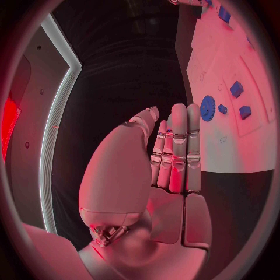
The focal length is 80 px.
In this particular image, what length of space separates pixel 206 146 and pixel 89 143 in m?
0.912

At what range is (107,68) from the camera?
37.63 inches

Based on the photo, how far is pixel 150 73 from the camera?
0.793 meters

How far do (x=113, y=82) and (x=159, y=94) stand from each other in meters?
0.592

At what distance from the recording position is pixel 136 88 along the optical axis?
77.4 cm

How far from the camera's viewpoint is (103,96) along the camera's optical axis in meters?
0.834

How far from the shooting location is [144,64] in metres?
0.846

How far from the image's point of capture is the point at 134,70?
84.5 centimetres

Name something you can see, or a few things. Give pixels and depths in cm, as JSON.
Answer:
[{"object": "blue toothed gear", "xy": [208, 107], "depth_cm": 16.6}]

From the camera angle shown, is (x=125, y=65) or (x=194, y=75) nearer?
(x=194, y=75)

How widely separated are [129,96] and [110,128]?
12.44 inches

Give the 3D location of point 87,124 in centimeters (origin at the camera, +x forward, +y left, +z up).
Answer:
(78.8, 61.9, 15.2)

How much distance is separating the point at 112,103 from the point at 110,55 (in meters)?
0.971

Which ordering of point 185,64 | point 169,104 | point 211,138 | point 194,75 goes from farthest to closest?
point 169,104, point 185,64, point 194,75, point 211,138

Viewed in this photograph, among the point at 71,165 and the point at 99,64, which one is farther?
the point at 99,64

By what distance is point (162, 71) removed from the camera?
779 mm

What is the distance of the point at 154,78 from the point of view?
77.0 cm

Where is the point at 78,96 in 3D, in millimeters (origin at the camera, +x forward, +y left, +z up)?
(956, 1016, 556)
